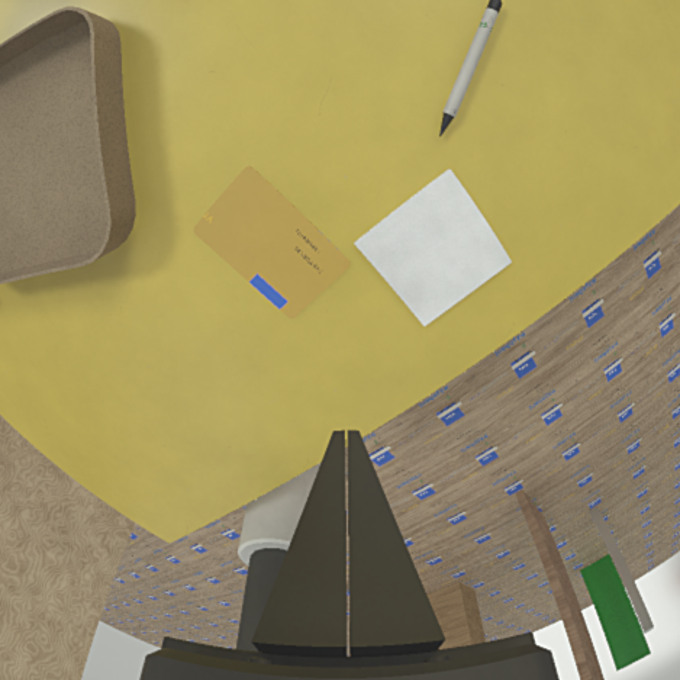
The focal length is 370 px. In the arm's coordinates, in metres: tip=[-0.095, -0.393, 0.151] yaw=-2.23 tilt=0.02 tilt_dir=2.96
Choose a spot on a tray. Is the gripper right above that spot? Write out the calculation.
Tray: at (35, 152)
Spot straight below the gripper: (343, 312)
Offset right in the picture ≈ -0.208 m
Offset up in the picture ≈ 0.133 m
Picture right, in the arm's axes = (cos(yaw), sin(yaw)) = (cos(-2.23), sin(-2.23)) = (-0.612, -0.790)
Picture up, in the arm's axes = (-sin(yaw), cos(yaw)) = (0.790, -0.612)
Move = offset right × picture right + offset up × picture up = -0.208 × (-0.612, -0.790) + 0.133 × (0.790, -0.612) = (0.232, 0.083) m
New position = tip + move = (-0.095, -0.393) + (0.232, 0.083) = (0.137, -0.310) m
Distance to move = √(0.232² + 0.083²) = 0.246 m
Lined up (within 0.02 m)? 0.246 ≥ 0.02, so no
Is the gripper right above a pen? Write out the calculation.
Pen: at (470, 63)
Spot straight below the gripper: (343, 312)
Offset right in the picture ≈ 0.072 m
Offset up in the picture ≈ 0.156 m
Picture right, in the arm's axes = (cos(yaw), sin(yaw)) = (cos(-2.23), sin(-2.23)) = (-0.612, -0.790)
Picture up, in the arm's axes = (-sin(yaw), cos(yaw)) = (0.790, -0.612)
Move = offset right × picture right + offset up × picture up = 0.072 × (-0.612, -0.790) + 0.156 × (0.790, -0.612) = (0.079, -0.152) m
New position = tip + move = (-0.095, -0.393) + (0.079, -0.152) = (-0.016, -0.545) m
Distance to move = √(0.079² + (-0.152)²) = 0.171 m
Lined up (within 0.02 m)? 0.171 ≥ 0.02, so no
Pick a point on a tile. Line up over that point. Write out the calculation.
Tile: at (434, 248)
Spot straight below the gripper: (343, 312)
Offset right in the picture ≈ 0.055 m
Offset up in the picture ≈ 0.043 m
Picture right, in the arm's axes = (cos(yaw), sin(yaw)) = (cos(-2.23), sin(-2.23)) = (-0.612, -0.790)
Picture up, in the arm's axes = (-sin(yaw), cos(yaw)) = (0.790, -0.612)
Move = offset right × picture right + offset up × picture up = 0.055 × (-0.612, -0.790) + 0.043 × (0.790, -0.612) = (0.000, -0.070) m
New position = tip + move = (-0.095, -0.393) + (0.000, -0.070) = (-0.095, -0.463) m
Distance to move = √(0.000² + (-0.070)²) = 0.070 m
Lined up before the move (within 0.02 m)? 0.070 ≥ 0.02, so no
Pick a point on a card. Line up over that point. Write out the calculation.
Card: at (270, 242)
Spot straight below the gripper: (343, 312)
Offset right in the picture ≈ -0.043 m
Offset up in the picture ≈ 0.047 m
Picture right, in the arm's axes = (cos(yaw), sin(yaw)) = (cos(-2.23), sin(-2.23)) = (-0.612, -0.790)
Picture up, in the arm's axes = (-sin(yaw), cos(yaw)) = (0.790, -0.612)
Move = offset right × picture right + offset up × picture up = -0.043 × (-0.612, -0.790) + 0.047 × (0.790, -0.612) = (0.063, 0.005) m
New position = tip + move = (-0.095, -0.393) + (0.063, 0.005) = (-0.032, -0.388) m
Distance to move = √(0.063² + 0.005²) = 0.063 m
Lined up before the move (within 0.02 m)? 0.063 ≥ 0.02, so no
